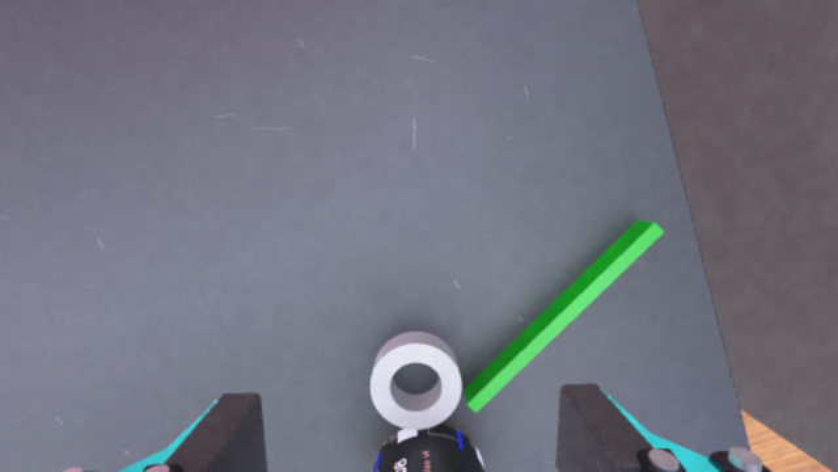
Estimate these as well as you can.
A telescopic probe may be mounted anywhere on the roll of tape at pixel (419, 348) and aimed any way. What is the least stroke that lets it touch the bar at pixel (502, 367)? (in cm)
Roughly 0.6 cm
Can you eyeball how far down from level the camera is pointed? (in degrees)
Roughly 83°
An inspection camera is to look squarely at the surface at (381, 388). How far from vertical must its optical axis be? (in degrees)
Roughly 0°
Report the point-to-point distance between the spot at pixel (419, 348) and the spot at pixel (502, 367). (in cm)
Roughly 5.4 cm
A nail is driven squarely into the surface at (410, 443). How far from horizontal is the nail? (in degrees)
Roughly 0°
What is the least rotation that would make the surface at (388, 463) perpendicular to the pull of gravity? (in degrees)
Roughly 90°
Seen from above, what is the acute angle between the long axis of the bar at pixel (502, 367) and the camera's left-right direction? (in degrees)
Roughly 46°
